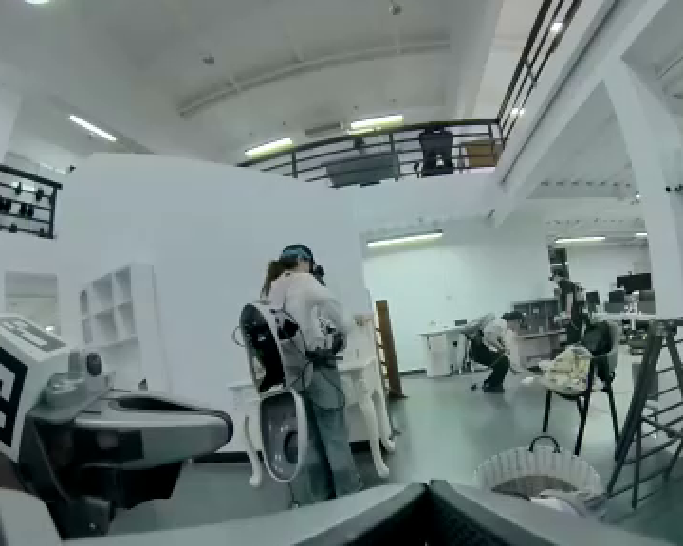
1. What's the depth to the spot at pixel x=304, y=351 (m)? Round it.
1.51
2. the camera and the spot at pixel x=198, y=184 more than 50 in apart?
yep
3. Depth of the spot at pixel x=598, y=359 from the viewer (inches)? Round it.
45
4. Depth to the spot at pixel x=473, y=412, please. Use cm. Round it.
232
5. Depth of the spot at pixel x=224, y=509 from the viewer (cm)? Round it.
154
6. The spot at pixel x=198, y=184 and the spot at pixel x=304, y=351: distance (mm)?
2216
